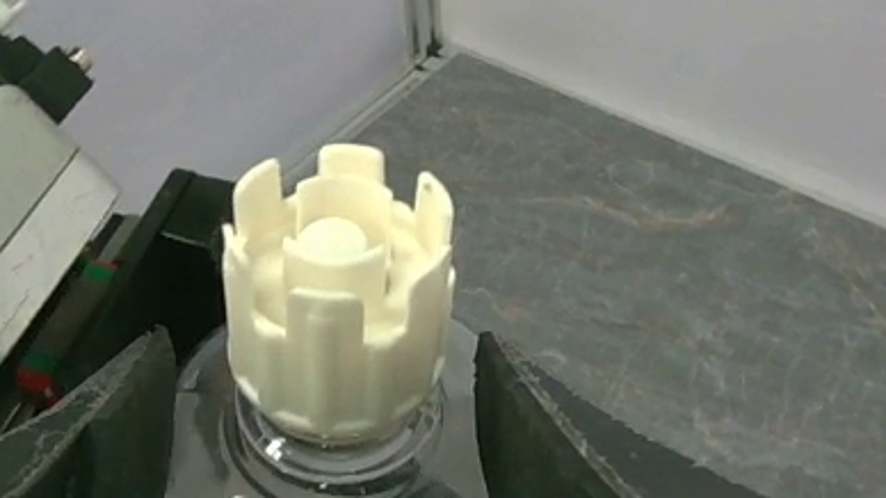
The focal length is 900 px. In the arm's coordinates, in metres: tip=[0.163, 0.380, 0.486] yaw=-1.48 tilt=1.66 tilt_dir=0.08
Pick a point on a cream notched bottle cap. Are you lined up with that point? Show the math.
Cream notched bottle cap: pixel (336, 268)
Where the gripper would land if lowered vertically: (324, 355)
Offset right in the image ≈ 0.008 m
Offset up in the image ≈ -0.016 m (measured parallel to the ground, though from here the point appears above the landing spot)
Image right, in the arm's axes = (cos(yaw), sin(yaw)) = (cos(-1.48), sin(-1.48)) = (0.091, -0.996)
Image up, in the arm's axes = (-sin(yaw), cos(yaw)) = (0.996, 0.091)
Move = offset right × image right + offset up × image up = 0.008 × (0.091, -0.996) + (-0.016) × (0.996, 0.091) = (-0.015, -0.009) m
Goal = tip + move = (0.163, 0.380) + (-0.015, -0.009) = (0.148, 0.371) m
Length of the move = √((-0.015)² + (-0.009)²) = 0.017 m
Lined up (within 0.02 m)? 0.017 < 0.02, so yes
